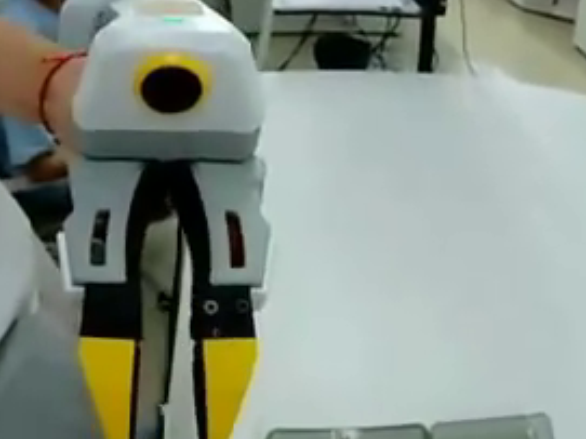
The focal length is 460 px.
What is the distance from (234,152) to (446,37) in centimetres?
334.1

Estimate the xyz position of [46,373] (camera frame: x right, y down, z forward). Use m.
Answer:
(-0.148, 0.094, 0.238)

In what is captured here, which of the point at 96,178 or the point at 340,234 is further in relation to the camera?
the point at 340,234

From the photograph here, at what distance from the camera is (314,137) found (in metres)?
0.621

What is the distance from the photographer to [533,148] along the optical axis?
2.087ft

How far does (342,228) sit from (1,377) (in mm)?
367

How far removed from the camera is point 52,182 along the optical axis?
85.1cm

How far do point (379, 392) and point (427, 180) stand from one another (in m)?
0.294

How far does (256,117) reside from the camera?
18.1cm

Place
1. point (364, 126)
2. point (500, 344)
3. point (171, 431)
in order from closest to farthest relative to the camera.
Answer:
point (171, 431), point (500, 344), point (364, 126)

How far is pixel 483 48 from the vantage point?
2964 mm

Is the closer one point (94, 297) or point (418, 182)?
point (94, 297)

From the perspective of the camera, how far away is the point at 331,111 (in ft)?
2.206

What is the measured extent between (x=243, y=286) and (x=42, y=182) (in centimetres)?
81.8

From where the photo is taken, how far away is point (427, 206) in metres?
0.525

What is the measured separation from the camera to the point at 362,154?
0.595 meters

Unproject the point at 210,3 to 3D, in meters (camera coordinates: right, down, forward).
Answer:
(-0.530, -1.678, 3.226)

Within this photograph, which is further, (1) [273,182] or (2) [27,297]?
(1) [273,182]

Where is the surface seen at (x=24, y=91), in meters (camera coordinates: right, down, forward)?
(-0.161, -0.086, 0.243)

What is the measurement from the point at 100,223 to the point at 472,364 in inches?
13.42

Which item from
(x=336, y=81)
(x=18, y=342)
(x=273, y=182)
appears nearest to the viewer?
(x=18, y=342)

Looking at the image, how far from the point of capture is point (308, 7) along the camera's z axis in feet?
2.459

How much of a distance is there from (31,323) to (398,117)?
0.576 m
